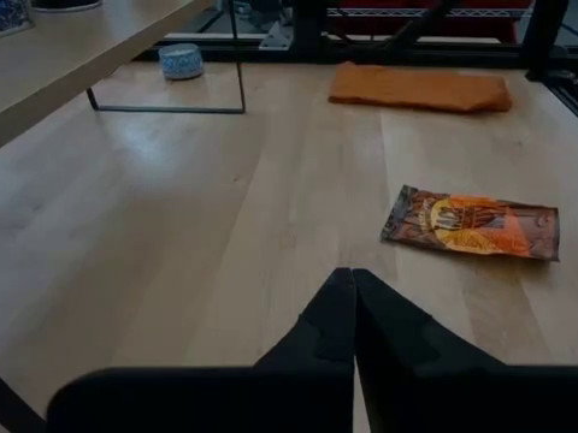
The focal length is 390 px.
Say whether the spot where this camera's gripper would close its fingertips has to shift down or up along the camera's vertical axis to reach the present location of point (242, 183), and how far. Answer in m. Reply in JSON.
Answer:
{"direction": "up", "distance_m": 0.051}

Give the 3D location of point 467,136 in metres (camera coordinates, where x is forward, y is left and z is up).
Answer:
(0.425, -0.202, 0.090)

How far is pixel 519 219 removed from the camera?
27.5 centimetres

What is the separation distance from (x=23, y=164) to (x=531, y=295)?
483 millimetres

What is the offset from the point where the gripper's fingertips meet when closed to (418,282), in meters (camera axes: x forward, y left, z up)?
(0.156, -0.071, -0.026)

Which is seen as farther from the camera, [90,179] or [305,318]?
[90,179]

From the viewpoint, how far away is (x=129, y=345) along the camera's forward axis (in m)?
0.24

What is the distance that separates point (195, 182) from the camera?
379 mm

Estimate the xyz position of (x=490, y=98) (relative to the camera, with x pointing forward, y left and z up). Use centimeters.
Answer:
(47.2, -25.4, 15.0)

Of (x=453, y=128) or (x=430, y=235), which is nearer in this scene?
(x=430, y=235)

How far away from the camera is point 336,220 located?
0.32 metres

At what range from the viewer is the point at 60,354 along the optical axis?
23.8cm

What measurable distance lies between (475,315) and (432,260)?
0.172 feet

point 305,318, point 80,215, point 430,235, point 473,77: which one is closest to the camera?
point 305,318

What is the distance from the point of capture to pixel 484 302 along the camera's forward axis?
0.811 ft

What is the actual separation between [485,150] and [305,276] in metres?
0.26

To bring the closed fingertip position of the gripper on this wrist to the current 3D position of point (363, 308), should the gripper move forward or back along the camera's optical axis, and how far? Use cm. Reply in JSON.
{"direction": "back", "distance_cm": 2.7}

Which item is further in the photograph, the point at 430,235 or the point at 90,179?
the point at 90,179

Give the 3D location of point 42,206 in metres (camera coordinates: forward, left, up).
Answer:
(0.360, 0.217, 0.009)

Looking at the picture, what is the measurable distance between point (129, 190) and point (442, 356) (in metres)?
0.36

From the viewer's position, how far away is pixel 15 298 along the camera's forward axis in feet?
0.90

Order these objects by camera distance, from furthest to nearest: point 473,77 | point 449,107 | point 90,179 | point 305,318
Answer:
point 473,77, point 449,107, point 90,179, point 305,318

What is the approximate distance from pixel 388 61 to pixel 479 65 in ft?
0.47

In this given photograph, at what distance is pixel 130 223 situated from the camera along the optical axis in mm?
334

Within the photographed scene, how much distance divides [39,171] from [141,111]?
15.1 cm

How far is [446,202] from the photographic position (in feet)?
1.06

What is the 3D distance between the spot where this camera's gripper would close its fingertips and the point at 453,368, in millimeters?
54
